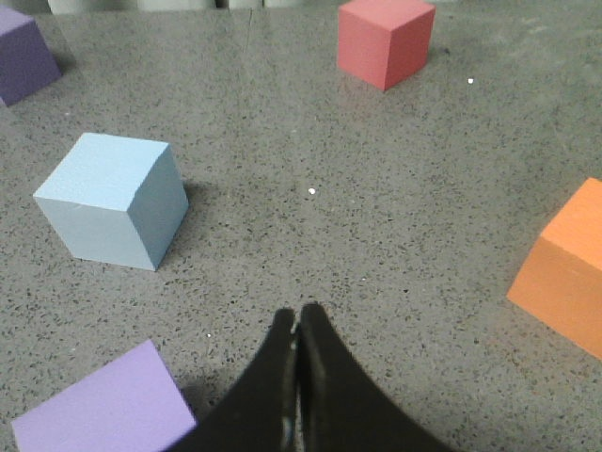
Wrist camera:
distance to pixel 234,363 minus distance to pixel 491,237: -5.2 centimeters.
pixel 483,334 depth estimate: 26.9 centimeters.
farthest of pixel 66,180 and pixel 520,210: Pixel 520,210.
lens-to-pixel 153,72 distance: 46.4 centimeters.
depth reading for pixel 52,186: 27.5 centimeters.
